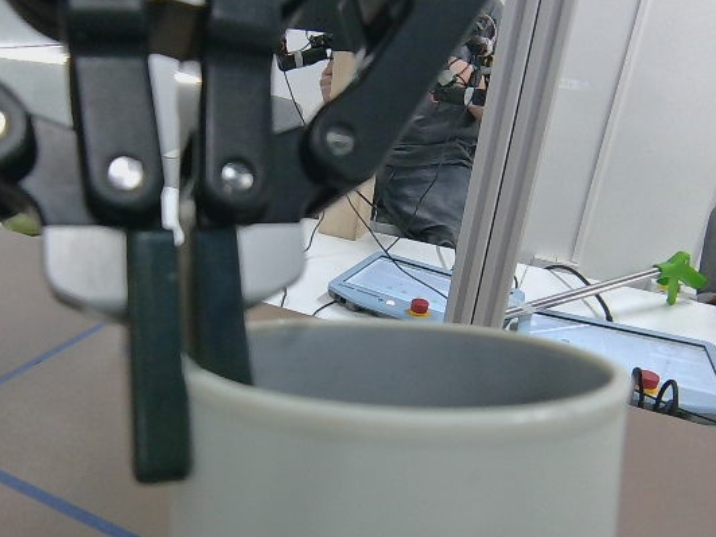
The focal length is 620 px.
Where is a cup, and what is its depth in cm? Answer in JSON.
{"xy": [405, 486], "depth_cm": 9.1}
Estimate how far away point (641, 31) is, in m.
2.136
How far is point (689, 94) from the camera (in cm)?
214.7
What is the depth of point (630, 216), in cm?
235.1
